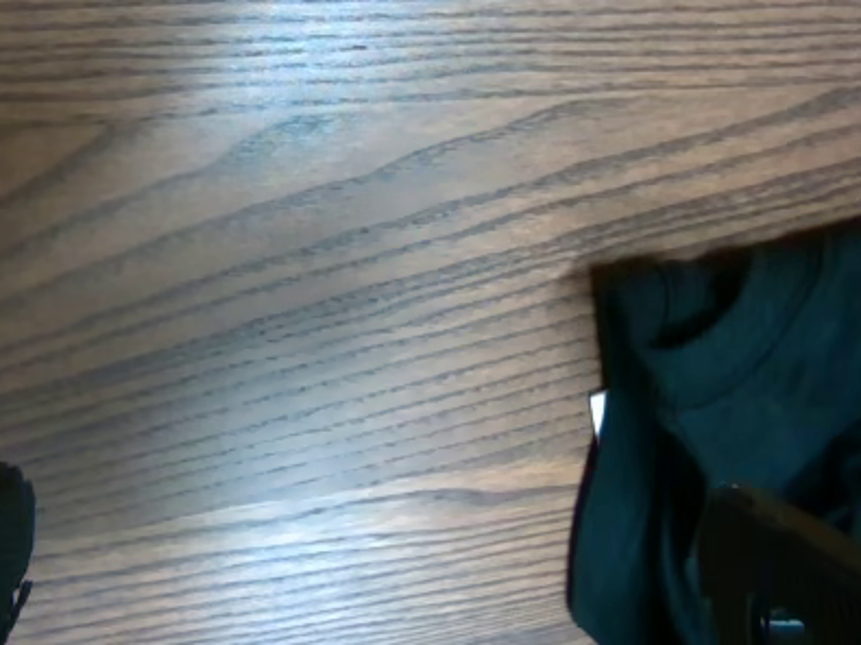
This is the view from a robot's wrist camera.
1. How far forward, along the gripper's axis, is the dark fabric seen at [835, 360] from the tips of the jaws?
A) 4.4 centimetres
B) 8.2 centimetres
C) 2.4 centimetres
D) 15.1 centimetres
D) 15.1 centimetres
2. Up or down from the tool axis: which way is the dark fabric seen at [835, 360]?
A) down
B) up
A) down
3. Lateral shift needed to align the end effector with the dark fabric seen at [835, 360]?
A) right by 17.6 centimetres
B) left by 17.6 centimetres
A) right by 17.6 centimetres
